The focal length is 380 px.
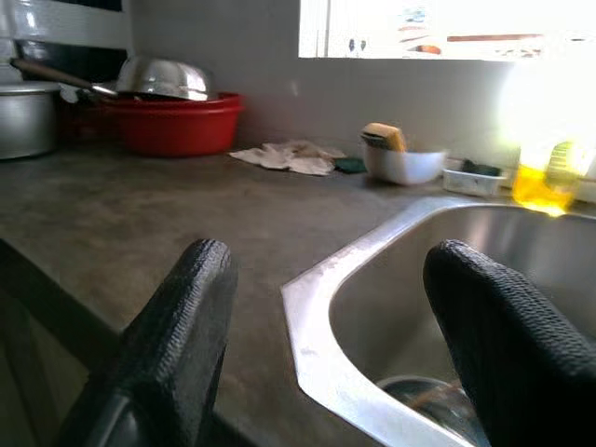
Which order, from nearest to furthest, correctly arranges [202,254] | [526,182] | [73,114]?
[202,254] → [526,182] → [73,114]

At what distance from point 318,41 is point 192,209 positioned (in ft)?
1.780

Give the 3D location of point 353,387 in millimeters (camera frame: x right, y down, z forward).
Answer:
(30, 91, 202)

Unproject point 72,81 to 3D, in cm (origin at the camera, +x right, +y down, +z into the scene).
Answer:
(-37.3, -22.7, 61.9)

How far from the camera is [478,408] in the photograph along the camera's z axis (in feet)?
0.254

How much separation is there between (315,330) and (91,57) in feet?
3.560

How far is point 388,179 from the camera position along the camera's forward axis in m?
0.601

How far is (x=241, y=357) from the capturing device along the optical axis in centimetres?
22.3

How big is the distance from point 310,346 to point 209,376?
0.167 meters

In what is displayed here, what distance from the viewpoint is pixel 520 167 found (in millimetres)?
547

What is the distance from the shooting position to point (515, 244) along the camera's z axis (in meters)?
0.538

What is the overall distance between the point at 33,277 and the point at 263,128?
63.9 cm

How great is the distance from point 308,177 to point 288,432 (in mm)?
488

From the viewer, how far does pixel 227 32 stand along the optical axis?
88.0 cm

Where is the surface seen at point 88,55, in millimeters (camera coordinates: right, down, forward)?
(-565, -440, 1007)

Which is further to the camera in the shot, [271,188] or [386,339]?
[271,188]

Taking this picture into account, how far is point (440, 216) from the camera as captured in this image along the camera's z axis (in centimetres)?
49.8

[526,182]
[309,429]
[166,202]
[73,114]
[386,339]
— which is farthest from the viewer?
[73,114]

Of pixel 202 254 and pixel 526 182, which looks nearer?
pixel 202 254

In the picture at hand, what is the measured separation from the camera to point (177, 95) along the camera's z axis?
0.713m

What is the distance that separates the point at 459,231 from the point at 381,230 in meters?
0.161

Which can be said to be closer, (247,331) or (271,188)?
(247,331)

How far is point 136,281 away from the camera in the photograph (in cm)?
30.0
